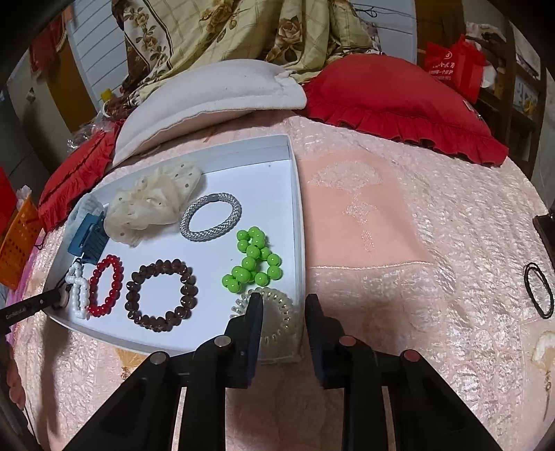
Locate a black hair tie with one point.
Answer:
[539, 289]

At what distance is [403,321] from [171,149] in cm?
40.2

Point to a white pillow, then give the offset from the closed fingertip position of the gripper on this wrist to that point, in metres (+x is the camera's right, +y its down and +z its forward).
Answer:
[208, 100], offset (-0.110, -0.260, 0.131)

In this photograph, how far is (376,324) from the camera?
0.118 m

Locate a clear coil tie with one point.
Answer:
(274,319)

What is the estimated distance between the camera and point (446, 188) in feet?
0.563

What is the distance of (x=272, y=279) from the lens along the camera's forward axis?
14.6cm

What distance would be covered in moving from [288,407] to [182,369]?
0.074 meters

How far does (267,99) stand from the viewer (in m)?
0.253

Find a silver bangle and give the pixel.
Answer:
(210, 217)

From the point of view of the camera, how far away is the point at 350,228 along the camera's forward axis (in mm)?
159

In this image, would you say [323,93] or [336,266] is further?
[323,93]

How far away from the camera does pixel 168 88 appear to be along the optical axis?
28.5 centimetres

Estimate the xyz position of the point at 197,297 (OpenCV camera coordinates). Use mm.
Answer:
(-61, 38, 148)

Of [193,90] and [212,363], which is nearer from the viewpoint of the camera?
[212,363]

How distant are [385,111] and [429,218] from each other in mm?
182

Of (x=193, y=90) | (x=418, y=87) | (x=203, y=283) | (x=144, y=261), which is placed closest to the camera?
(x=203, y=283)

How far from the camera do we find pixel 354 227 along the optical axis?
0.158m

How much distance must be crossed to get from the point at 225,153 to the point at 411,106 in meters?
0.263

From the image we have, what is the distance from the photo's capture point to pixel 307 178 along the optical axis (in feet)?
0.653

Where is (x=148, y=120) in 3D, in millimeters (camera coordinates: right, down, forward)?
(-233, -224, 279)
